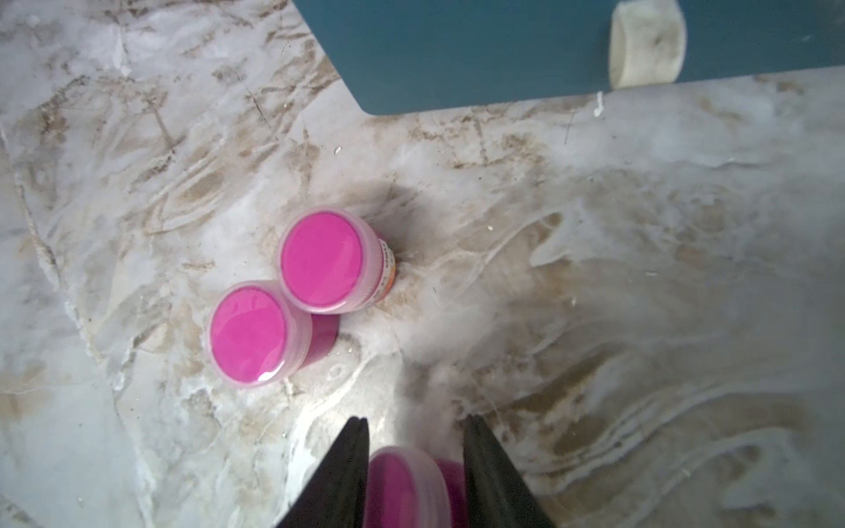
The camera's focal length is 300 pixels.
(1) what's the forward distance to the magenta paint can near x=265, y=338 from the fingertips along the approach axis
Use millimetres. Just the number.
Solution: 13
(2) What vertical correction in the tool frame aligns the tool tip with the magenta paint can near x=265, y=338? Use millimetres. Just the number. Use signs: + is up.
Solution: 24
(3) right of the claw: the magenta paint can near x=265, y=338? True or false?
Solution: false
